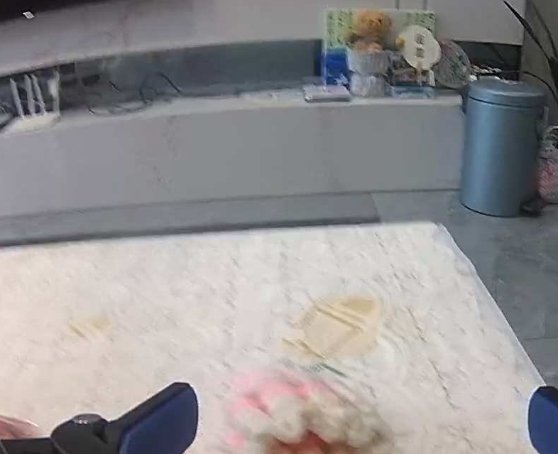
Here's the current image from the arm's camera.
**Depth of the spot at pixel (280, 60) from the viewer?**
About 1.72 meters.

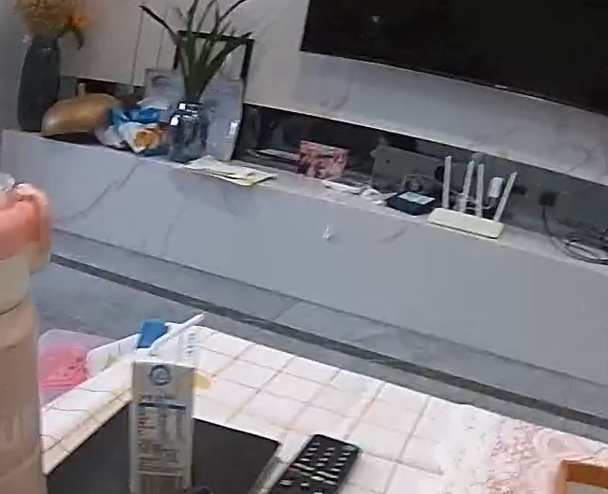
**Depth of the spot at pixel (492, 343) from the viewer?**
About 1.68 meters.

